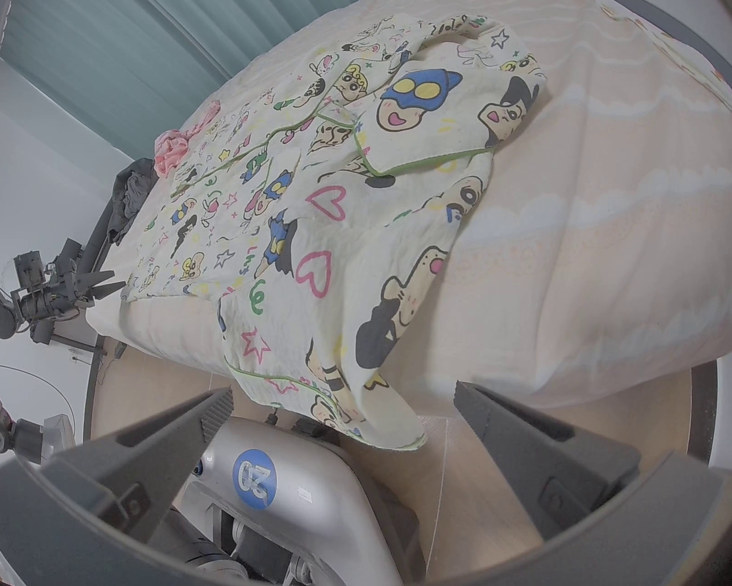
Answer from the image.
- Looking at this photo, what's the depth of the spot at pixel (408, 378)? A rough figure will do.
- Around 11 centimetres.
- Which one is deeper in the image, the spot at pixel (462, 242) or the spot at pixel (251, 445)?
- The spot at pixel (251, 445).
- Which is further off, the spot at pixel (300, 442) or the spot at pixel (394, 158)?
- The spot at pixel (300, 442).
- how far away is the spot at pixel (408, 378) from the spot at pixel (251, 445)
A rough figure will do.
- Around 37 centimetres.
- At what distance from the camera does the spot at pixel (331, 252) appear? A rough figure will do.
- Around 11 centimetres.
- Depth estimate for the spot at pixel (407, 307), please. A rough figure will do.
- Around 10 centimetres.
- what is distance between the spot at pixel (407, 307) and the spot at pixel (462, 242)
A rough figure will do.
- Around 4 centimetres.
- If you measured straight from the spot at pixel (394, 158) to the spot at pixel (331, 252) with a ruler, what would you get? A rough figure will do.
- Around 7 centimetres.
